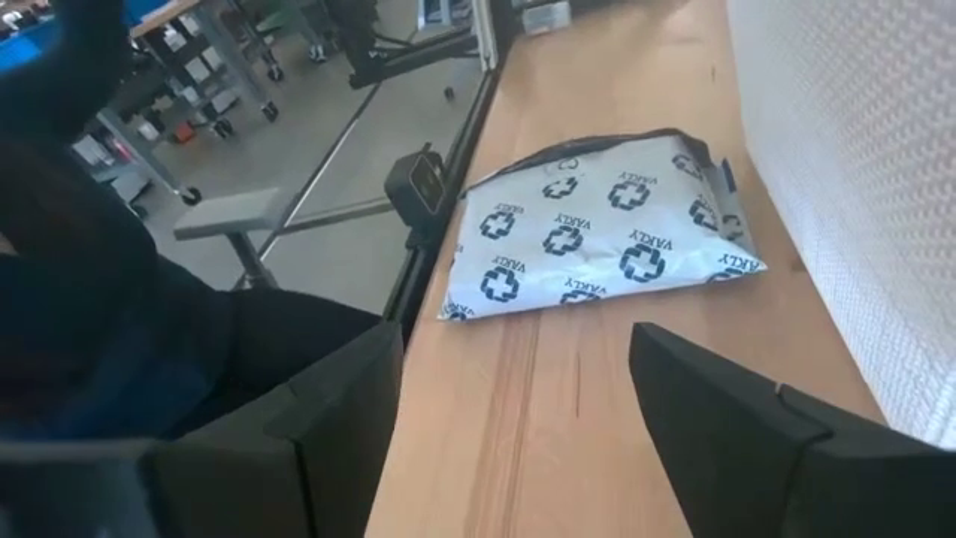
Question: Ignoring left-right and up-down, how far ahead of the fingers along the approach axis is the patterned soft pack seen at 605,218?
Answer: Roughly 18.2 cm

